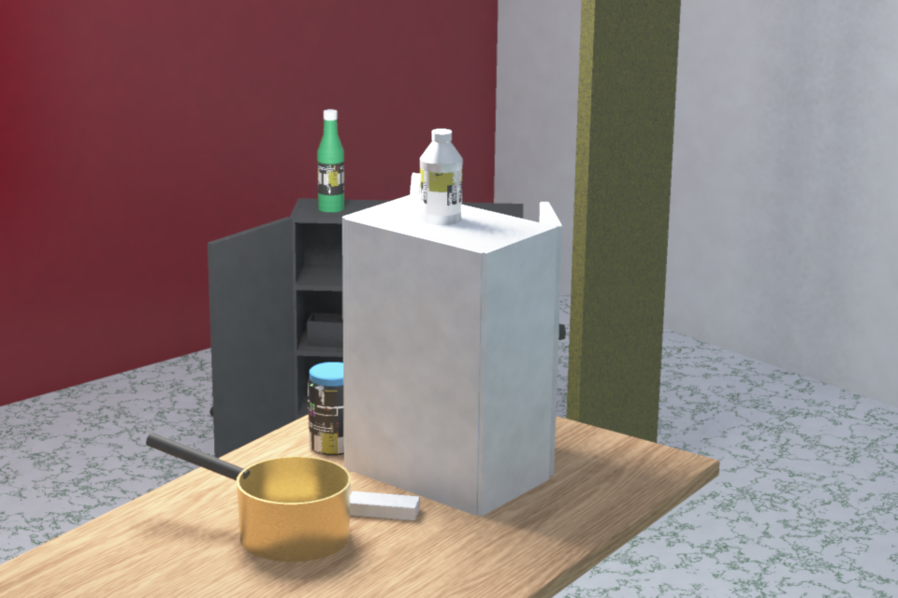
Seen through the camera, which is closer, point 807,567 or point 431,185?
point 431,185

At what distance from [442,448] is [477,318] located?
0.238 m

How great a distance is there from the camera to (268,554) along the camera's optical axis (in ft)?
8.688

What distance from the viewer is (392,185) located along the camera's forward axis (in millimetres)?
5994

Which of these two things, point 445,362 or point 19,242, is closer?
point 445,362

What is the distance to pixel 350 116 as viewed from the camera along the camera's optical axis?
19.009 feet

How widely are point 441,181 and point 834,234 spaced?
9.050 ft

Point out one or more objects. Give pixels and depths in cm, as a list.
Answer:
- pot (282, 484): 277.9 cm
- bottle (441, 181): 276.8 cm

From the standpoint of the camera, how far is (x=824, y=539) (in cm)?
443.2

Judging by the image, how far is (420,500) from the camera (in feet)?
9.348

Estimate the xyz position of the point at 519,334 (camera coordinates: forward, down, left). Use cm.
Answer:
(277.2, 5.4, -10.9)

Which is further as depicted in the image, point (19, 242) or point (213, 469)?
point (19, 242)

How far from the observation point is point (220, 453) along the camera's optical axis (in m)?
4.079

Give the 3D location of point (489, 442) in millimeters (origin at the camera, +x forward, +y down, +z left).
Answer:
(2771, 221, -63)

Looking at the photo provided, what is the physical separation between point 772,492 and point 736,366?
2.988 ft

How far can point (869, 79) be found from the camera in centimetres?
507.7

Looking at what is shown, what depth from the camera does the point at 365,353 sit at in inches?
112.74

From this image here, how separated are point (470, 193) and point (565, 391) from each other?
1151 mm
